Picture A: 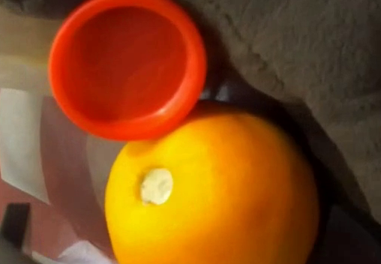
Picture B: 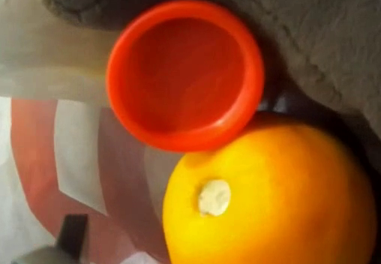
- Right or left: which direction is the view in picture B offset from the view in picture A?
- left
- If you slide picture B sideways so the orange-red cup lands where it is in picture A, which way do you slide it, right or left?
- left
